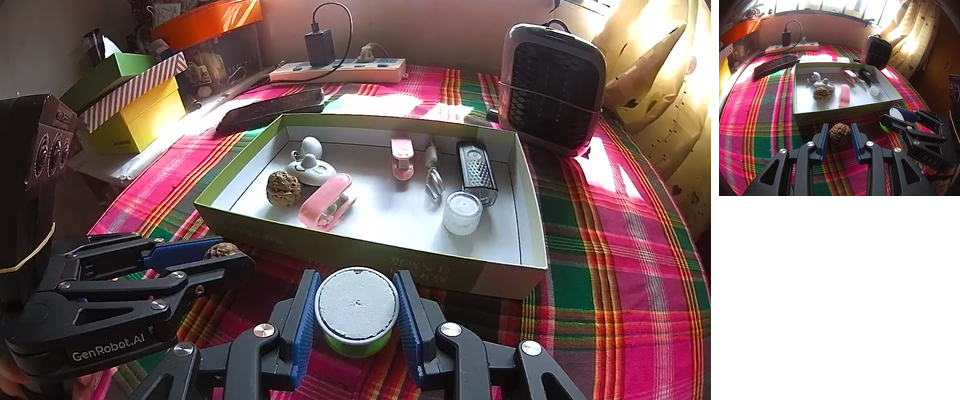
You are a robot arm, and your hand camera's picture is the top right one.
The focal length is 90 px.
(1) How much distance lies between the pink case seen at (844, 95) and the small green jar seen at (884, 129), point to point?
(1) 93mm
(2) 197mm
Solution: 1
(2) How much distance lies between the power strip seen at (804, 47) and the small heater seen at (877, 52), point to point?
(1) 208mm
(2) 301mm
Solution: 2
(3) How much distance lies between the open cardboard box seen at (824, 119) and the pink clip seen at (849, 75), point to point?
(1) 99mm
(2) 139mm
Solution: 2
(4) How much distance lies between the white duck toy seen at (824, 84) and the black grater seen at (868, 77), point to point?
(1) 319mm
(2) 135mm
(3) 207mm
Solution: 2
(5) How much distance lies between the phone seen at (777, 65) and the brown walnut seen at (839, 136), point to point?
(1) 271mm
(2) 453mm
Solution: 1
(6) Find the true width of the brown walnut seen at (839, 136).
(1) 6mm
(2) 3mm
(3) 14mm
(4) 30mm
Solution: 4
